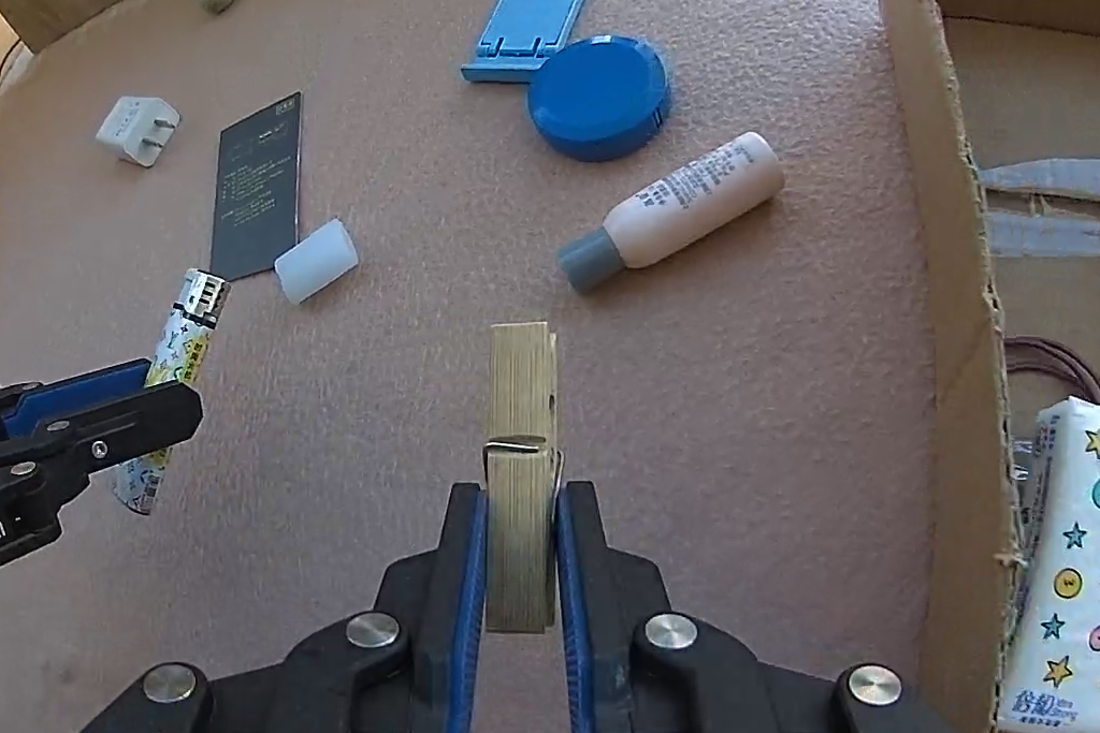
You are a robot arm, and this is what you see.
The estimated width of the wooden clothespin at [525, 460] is 0.014 m.
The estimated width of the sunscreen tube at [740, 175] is 0.020 m.
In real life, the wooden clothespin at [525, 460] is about 0.058 m long.
